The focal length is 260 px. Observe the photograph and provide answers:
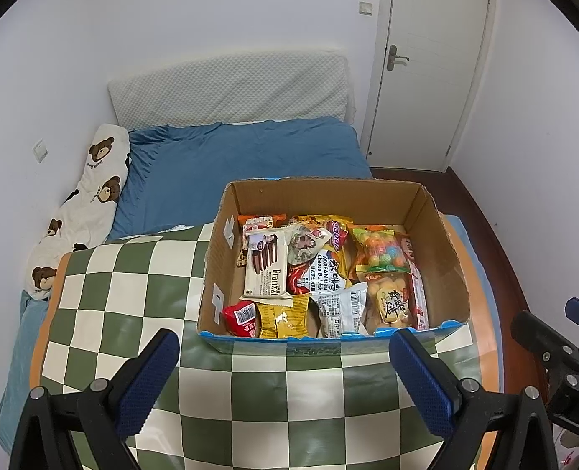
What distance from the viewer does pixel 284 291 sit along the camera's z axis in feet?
1.076

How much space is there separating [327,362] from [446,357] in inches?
7.33

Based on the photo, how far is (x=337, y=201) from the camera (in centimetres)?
41.5

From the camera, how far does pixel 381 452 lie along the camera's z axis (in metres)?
0.231

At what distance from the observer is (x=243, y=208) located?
42.8cm

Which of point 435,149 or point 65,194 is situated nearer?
point 65,194

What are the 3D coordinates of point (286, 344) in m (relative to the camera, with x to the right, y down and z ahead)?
(-0.003, 0.116, 0.256)

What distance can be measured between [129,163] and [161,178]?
0.827 feet

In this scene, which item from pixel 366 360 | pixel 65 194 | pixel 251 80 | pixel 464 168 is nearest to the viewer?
pixel 366 360

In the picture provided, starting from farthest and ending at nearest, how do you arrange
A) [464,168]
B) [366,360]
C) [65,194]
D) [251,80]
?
[464,168]
[251,80]
[65,194]
[366,360]

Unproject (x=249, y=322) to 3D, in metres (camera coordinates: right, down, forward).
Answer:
(-0.051, 0.112, 0.313)

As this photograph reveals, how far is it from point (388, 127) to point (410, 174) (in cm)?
43.9

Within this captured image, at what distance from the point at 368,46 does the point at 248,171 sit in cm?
112.7

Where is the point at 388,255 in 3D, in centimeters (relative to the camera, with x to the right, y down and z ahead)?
(14.2, 2.7, 34.7)

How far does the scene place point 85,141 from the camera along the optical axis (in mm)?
975

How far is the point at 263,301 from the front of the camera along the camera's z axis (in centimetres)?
33.5

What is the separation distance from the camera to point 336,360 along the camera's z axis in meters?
0.316

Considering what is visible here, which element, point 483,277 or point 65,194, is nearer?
point 483,277

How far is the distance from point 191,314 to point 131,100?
1.522 m

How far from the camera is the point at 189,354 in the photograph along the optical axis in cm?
31.4

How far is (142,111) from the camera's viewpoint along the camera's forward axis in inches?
50.06

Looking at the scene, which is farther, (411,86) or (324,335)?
(411,86)

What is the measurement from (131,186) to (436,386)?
4.306ft
